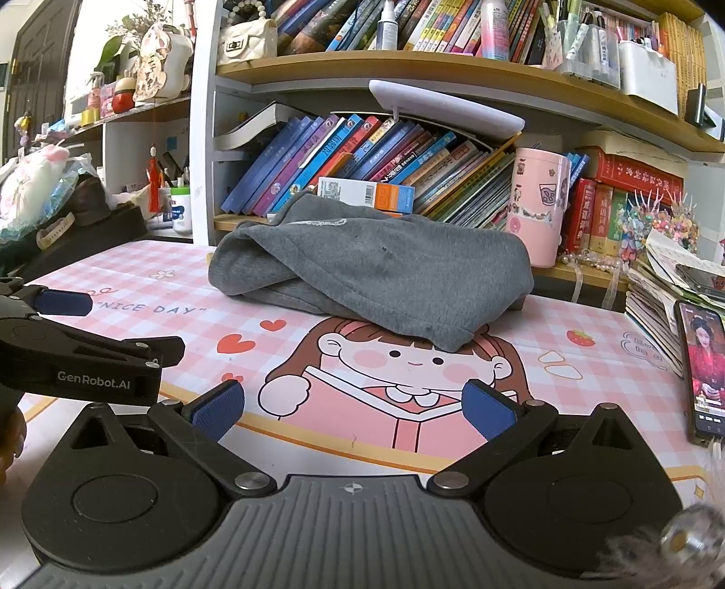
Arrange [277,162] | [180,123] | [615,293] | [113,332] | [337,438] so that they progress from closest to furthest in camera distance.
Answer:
[337,438] → [113,332] → [615,293] → [277,162] → [180,123]

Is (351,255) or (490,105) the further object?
(490,105)

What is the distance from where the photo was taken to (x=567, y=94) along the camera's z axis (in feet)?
1.201

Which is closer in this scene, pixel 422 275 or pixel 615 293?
pixel 422 275

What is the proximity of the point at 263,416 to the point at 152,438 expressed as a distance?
137mm

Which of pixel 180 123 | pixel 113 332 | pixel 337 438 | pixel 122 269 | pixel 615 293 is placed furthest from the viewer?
pixel 180 123

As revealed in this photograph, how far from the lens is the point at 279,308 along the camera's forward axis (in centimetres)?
35.1

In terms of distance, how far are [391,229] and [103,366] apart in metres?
0.332

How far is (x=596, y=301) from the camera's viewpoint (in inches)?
17.16

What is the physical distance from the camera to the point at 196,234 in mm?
568

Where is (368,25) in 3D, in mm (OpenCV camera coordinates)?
(28, -469, 429)

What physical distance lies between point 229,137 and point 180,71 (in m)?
0.195

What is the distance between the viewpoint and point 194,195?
1.770 ft

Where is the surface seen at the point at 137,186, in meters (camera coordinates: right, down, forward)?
(-0.596, -0.323, 0.767)

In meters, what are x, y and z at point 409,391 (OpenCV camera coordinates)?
(0.042, 0.065, 0.236)

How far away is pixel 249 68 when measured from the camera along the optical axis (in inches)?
17.54

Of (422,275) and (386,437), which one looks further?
(422,275)

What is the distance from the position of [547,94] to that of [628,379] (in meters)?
0.443

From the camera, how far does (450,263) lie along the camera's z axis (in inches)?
14.00

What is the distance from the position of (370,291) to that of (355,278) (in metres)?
0.020

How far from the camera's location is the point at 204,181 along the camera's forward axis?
52.4 cm

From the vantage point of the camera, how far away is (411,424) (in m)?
0.204

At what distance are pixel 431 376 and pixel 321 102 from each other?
578 millimetres
